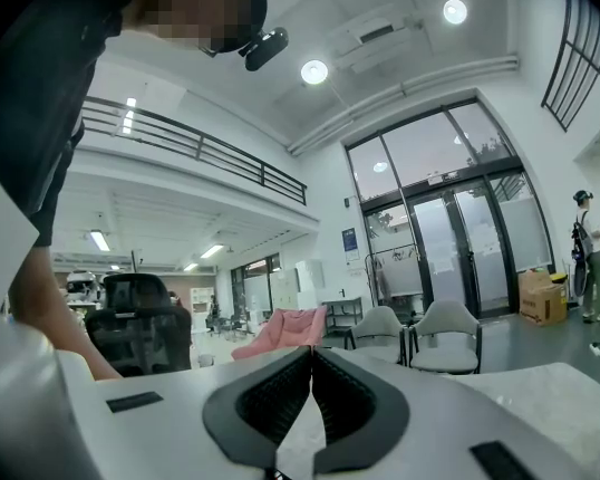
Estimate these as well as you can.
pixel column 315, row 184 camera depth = 4.14 meters
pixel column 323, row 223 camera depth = 3.80 meters
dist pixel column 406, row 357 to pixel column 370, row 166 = 3.76 meters
